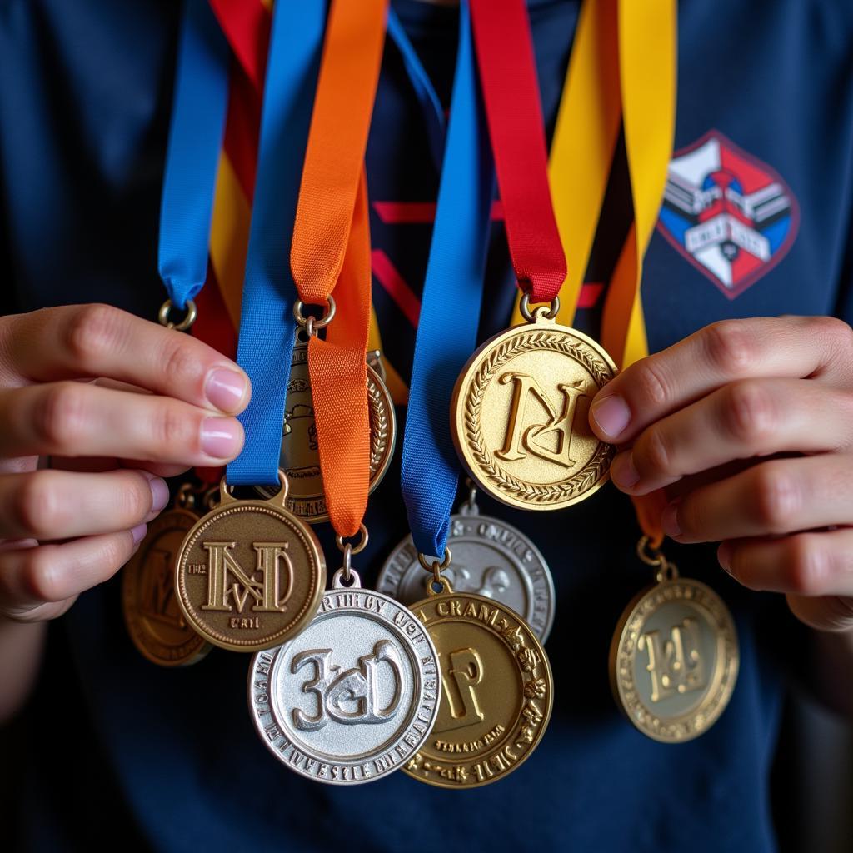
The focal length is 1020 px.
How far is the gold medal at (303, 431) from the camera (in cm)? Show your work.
Endpoints: (306, 343), (291, 511)
Real size ≈ 4.7 cm
Apparent size = √((306 - 291)² + (511 - 343)²) = 169 px
Distance from the camera = focal length × real size / apparent size = 1020 × 4.7 / 169 = 28.4 cm
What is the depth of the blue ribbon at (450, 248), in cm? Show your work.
Endpoints: (474, 62), (412, 538)
Real size ≈ 13.4 cm
Apparent size = √((474 - 412)² + (538 - 62)²) = 480 px
Distance from the camera = focal length × real size / apparent size = 1020 × 13.4 / 480 = 28.5 cm
